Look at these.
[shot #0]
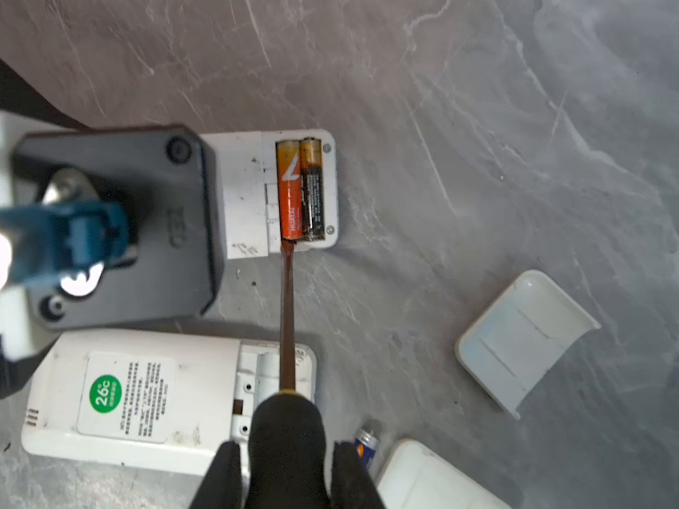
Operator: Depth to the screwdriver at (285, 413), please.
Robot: Depth: 0.091 m.
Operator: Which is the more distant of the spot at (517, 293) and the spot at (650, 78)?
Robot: The spot at (650, 78), by depth.
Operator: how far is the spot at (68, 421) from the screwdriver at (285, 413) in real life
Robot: It comes to 0.137 m.
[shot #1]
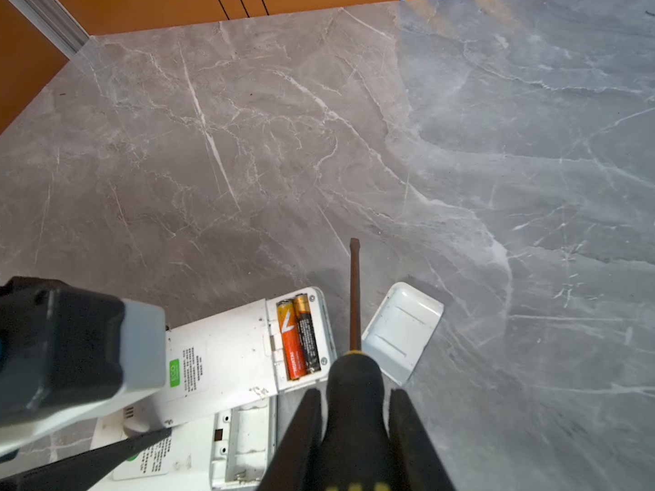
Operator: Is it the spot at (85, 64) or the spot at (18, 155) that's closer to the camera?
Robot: The spot at (18, 155), by the look of it.
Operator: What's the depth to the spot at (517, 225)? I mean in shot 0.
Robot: Approximately 0.219 m.
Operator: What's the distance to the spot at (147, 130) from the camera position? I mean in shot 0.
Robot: Looks like 0.061 m.
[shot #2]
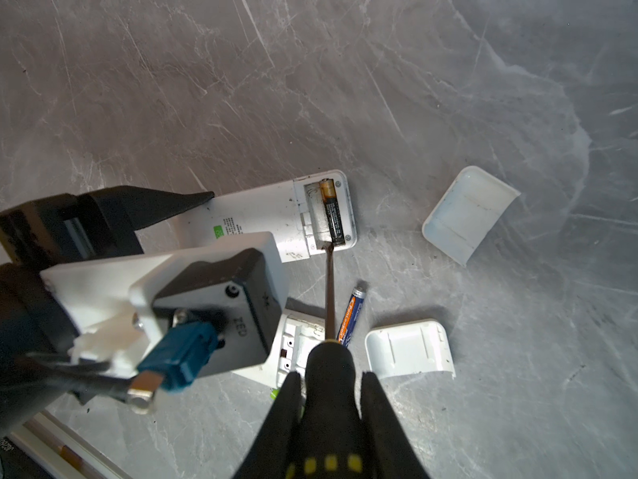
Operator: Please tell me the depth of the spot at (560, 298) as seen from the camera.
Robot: I'd estimate 0.163 m.
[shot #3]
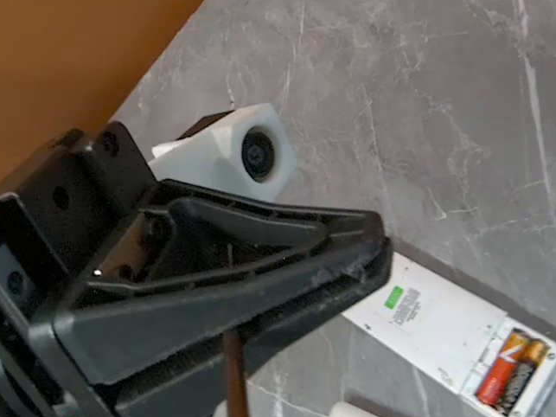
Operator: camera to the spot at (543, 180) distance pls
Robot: 0.404 m or so.
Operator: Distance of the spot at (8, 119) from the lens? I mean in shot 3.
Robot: Estimated at 0.676 m.
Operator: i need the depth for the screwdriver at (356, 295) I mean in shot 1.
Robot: Close to 0.145 m.
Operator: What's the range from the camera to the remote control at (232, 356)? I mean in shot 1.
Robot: It's about 0.200 m away.
